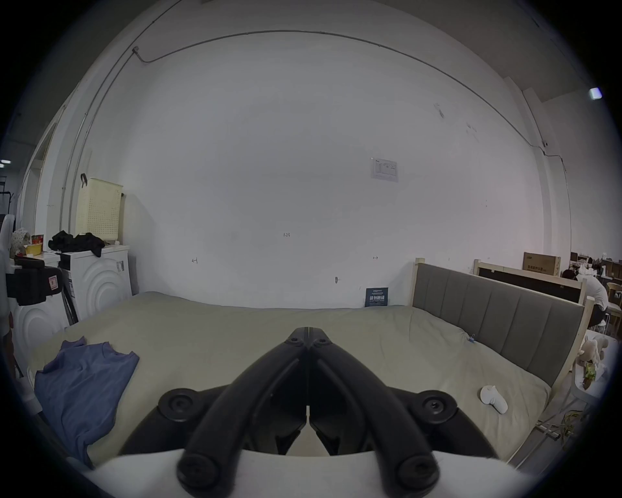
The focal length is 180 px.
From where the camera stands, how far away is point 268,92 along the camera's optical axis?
1057mm

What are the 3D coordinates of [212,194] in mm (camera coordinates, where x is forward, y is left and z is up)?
(1095, 670, 374)

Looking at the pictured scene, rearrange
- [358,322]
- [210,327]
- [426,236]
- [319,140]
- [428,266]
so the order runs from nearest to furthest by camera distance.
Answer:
[210,327], [358,322], [428,266], [319,140], [426,236]

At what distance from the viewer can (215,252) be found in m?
1.12

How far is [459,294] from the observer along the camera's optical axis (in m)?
0.74

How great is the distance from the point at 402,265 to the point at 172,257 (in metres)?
1.68

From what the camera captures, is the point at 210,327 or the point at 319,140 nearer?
the point at 210,327

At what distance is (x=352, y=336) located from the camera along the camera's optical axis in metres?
0.79

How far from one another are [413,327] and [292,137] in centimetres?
138.6

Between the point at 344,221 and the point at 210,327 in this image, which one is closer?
the point at 210,327

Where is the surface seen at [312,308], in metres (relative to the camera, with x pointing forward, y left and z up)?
(1.197, -0.010, -0.394)

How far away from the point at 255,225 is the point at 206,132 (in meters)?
0.83

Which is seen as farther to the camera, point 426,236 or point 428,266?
point 426,236

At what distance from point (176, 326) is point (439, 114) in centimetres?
259.3

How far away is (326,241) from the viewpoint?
3.875 ft

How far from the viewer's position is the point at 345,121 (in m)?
1.13

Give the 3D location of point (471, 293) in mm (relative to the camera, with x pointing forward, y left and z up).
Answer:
(660, -780, -213)

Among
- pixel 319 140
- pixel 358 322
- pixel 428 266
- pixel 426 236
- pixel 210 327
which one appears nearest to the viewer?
pixel 210 327

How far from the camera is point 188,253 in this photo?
110.3cm

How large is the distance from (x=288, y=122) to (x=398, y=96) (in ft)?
3.40

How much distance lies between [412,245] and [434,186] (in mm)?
545

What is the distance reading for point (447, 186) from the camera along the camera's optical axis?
124.4cm

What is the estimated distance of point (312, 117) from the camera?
43.63 inches
